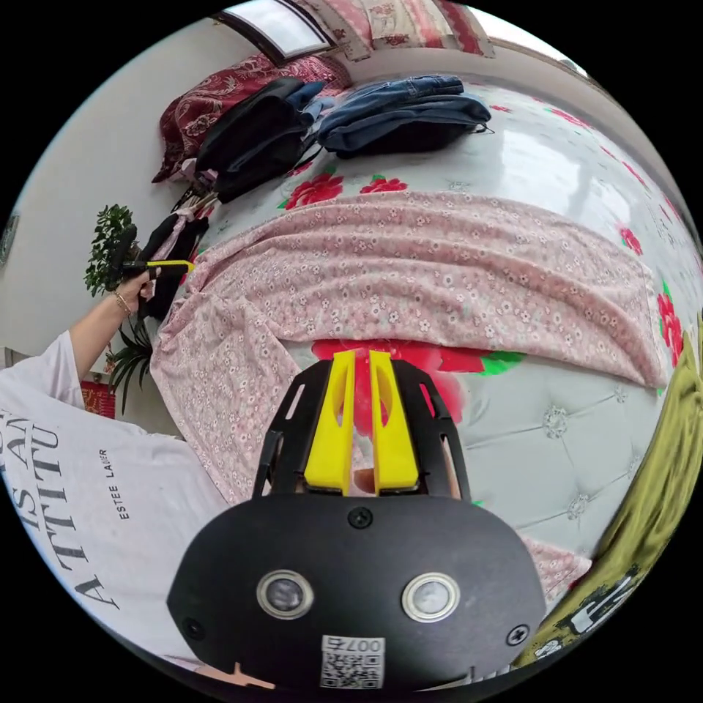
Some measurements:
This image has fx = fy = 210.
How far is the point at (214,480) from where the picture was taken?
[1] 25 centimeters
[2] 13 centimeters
1
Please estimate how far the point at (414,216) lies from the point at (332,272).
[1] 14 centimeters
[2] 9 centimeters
1
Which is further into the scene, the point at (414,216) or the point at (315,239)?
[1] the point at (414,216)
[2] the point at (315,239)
2
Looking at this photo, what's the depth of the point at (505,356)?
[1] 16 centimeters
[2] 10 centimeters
1
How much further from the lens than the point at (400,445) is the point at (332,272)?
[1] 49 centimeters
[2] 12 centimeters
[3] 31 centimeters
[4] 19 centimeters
4
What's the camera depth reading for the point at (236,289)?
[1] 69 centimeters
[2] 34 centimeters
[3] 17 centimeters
2
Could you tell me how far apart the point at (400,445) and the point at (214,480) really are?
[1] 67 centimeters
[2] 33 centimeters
2
